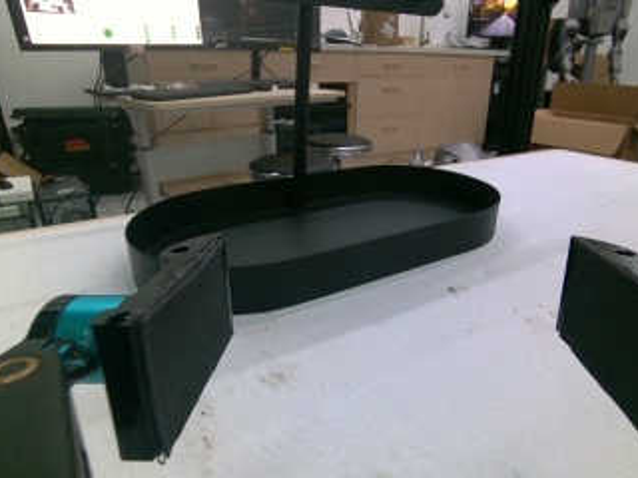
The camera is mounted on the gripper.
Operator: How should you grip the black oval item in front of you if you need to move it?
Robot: Pinch its raised rim gently
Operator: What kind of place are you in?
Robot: It looks like a lab or workshop with desks, drawers and computer screens.
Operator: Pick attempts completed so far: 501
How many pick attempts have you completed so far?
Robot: I have completed 501 pick attempts so far.
Operator: Depth to the surface at (2, 38), please.
Robot: That's 2.647 m.
Operator: Estimate depth: the surface at (44, 243).
Robot: The surface at (44, 243) sits about 0.356 m away.
Operator: Verify: the surface at (8, 285) has smaller depth from the camera than the tray located at (329, 234).
Robot: yes
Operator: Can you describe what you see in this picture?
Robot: A black oval tray with a pole rising from it sits on a white surface between two dark gripper fingers, with desks, monitors, drawers and round stools in the background.
